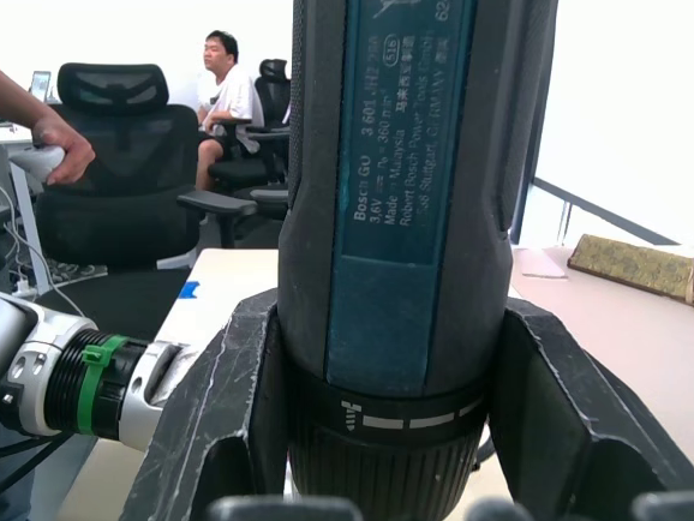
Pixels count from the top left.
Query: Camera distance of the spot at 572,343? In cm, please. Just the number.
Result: 6.8
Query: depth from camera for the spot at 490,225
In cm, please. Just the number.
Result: 6.4
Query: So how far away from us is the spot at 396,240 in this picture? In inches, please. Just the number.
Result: 2.4
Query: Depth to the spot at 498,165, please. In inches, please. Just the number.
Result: 2.4
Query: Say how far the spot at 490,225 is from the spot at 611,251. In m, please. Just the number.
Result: 0.629
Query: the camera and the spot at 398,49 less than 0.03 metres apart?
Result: no
